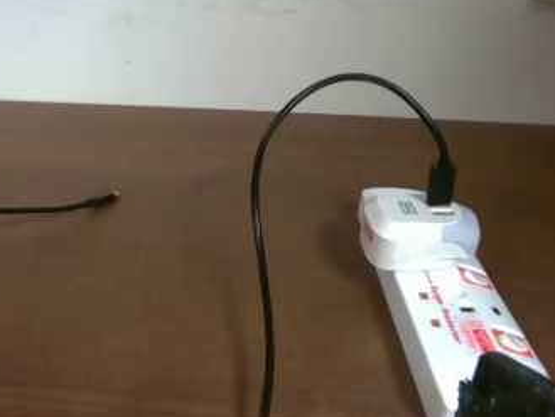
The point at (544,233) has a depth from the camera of 47.0 cm.
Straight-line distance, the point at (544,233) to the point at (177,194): 29.9 cm.
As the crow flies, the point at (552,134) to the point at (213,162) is 39.2 cm.
